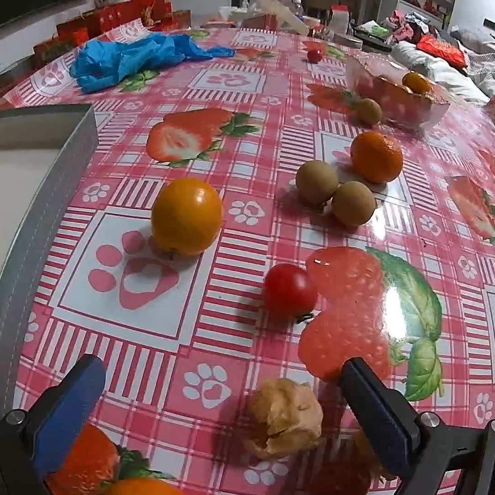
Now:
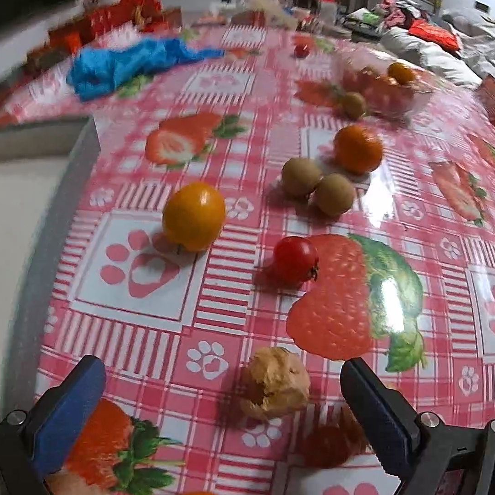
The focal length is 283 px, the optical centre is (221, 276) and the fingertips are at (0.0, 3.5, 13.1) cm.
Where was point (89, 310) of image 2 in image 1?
[74, 320]
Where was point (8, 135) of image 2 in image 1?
[2, 121]
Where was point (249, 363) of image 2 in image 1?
[254, 393]
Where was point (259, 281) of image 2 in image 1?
[269, 296]
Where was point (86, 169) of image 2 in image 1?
[81, 162]
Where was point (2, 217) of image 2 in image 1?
out of view
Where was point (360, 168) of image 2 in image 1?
[378, 177]
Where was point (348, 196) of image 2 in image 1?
[367, 205]
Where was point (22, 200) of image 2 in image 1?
[11, 191]
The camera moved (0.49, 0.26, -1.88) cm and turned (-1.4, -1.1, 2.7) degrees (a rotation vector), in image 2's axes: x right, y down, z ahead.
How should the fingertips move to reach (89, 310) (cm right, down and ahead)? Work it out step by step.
Same point in image 1: (74, 320)
Lens distortion: too large to triangulate
Depth ≈ 14.2 cm
Right of the camera ≈ -7.2 cm
Down from the camera ≈ 1.9 cm
From the fingertips = (right, down, depth) - fingertips = (-7.2, 1.9, 14.2) - (0.0, 3.5, 13.1) = (-7.2, -1.6, 1.1) cm
Between the fingers? no
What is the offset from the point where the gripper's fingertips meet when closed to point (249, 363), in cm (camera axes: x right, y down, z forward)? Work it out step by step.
Same point in image 1: (254, 393)
Lens distortion: too large to triangulate
Depth ≈ 11.7 cm
Right of the camera = (x - centre x) · depth / focal length = (249 - 221) · 11.7 / 283 = 1.2 cm
Down from the camera = (y - centre y) · depth / focal length = (363 - 276) · 11.7 / 283 = 3.6 cm
From the fingertips = (right, down, depth) - fingertips = (1.2, 3.6, 11.7) - (0.0, 3.5, 13.1) = (1.2, 0.1, -1.4) cm
Between the fingers? yes
